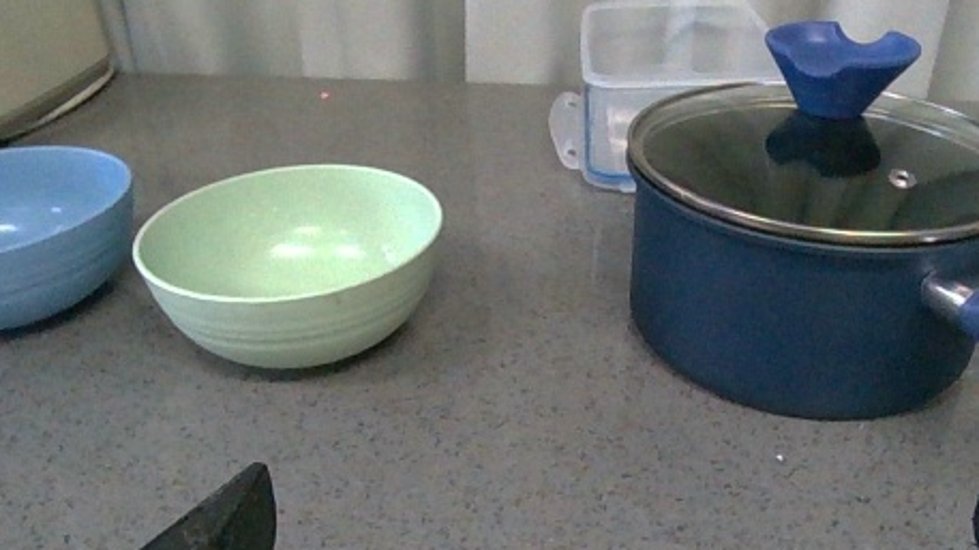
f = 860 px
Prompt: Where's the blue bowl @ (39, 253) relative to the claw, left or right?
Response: left

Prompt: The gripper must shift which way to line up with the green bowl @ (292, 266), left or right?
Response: left

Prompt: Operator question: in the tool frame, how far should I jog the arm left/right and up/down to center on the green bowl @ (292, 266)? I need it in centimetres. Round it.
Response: 13 left, 13 down

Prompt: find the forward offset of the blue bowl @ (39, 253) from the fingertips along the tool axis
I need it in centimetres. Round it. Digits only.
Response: 25

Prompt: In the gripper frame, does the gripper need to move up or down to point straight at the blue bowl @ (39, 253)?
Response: down

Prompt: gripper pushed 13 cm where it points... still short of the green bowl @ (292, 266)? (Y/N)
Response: Y

